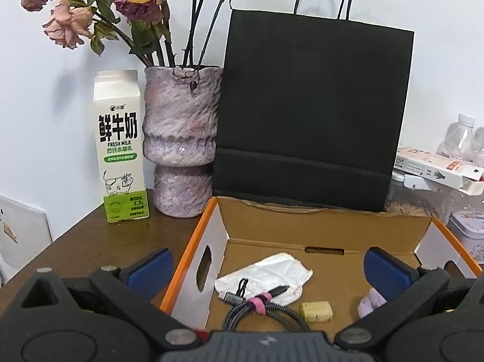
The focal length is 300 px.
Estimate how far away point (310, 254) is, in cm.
41.6
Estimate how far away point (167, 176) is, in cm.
45.6
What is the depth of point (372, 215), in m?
0.402
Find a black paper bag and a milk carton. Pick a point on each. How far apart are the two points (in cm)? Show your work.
Black paper bag: at (314, 93), depth: about 38.5 cm
Milk carton: at (115, 94), depth: about 38.1 cm
Difference across the image: about 28.1 cm
Depth difference = 38.5 - 38.1 = 0.4 cm
Total distance = sqrt(difference across the image^2 + depth difference^2) = sqrt(28.1^2 + 0.4^2) = 28.1 cm
